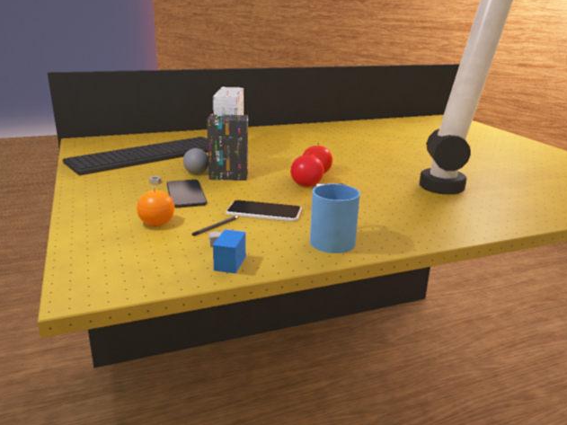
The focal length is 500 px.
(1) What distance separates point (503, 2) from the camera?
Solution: Depth: 1.05 m.
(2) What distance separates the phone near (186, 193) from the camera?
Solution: Roughly 1.14 m.
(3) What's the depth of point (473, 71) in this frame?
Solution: 1.11 m from the camera.
